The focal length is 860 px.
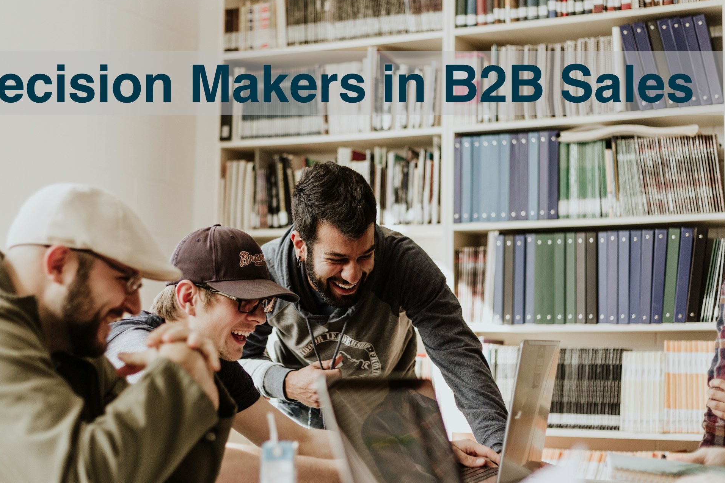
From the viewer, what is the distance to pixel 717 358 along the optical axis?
2128 millimetres

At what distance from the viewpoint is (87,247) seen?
1.15 meters

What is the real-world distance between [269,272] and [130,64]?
67.6 inches

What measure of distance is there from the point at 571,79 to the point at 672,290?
846mm

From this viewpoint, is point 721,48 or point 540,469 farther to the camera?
point 721,48

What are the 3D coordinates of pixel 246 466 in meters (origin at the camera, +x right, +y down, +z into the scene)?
(-0.21, 0.41, 1.56)

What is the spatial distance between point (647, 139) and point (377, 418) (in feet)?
7.05

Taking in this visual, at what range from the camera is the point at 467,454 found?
1.71 meters

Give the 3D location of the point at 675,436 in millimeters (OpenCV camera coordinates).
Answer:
(1031, 642, 2913)

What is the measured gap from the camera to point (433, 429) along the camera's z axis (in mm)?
1403

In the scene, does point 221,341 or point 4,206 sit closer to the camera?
point 221,341

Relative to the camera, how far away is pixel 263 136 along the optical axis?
3597 millimetres

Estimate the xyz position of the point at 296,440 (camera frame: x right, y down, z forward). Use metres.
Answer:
(-0.14, 0.41, 1.78)

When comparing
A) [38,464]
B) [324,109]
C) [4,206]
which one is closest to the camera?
[38,464]

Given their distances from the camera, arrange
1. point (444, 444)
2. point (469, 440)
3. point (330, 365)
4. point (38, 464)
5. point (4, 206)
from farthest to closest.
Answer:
point (4, 206) → point (330, 365) → point (469, 440) → point (444, 444) → point (38, 464)

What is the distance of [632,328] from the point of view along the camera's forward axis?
3.01 m

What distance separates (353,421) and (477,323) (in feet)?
6.75

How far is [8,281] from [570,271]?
2298mm

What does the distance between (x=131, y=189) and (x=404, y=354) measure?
1.54 m

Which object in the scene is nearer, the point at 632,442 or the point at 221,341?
the point at 221,341

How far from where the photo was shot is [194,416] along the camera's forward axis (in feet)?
3.55

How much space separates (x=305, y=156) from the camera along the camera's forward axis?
371cm

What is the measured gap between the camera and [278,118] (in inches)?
141
